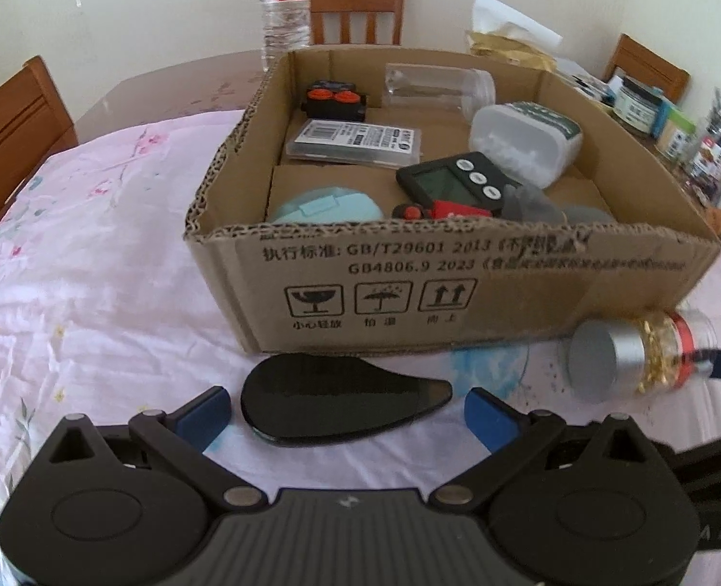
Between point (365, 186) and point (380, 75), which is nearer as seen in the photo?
point (365, 186)

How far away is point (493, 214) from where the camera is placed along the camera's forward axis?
0.190 m

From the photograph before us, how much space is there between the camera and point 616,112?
0.393 metres

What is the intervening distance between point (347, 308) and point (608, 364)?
113 mm

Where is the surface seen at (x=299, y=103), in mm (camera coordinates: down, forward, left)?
(-166, 281, 52)

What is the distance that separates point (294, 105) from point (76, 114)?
1.391 m

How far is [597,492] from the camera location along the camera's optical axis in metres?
0.051

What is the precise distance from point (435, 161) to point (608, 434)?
18.4 centimetres

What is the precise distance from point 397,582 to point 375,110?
325 millimetres

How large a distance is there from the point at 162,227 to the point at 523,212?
21.1 cm

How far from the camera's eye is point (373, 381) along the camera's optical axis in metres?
0.147

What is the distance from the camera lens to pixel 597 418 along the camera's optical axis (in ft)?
0.466

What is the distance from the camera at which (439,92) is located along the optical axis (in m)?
0.257

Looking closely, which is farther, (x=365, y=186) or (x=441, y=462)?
(x=365, y=186)

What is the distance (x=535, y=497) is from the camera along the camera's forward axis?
0.054 m

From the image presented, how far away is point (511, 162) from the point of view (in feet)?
0.686

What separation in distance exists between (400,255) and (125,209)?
0.724ft

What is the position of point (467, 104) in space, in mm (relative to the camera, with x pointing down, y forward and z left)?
(-158, 262, -90)

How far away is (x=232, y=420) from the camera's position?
13.9 cm

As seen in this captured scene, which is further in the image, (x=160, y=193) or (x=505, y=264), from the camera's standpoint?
(x=160, y=193)

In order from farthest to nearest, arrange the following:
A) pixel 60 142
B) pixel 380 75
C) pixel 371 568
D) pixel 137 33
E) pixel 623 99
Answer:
pixel 137 33 > pixel 623 99 > pixel 60 142 > pixel 380 75 > pixel 371 568

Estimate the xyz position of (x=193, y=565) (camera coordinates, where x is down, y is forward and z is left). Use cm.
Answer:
(4.0, 3.7, 2.4)

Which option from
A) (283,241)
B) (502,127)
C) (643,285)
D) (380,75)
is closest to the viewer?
(283,241)
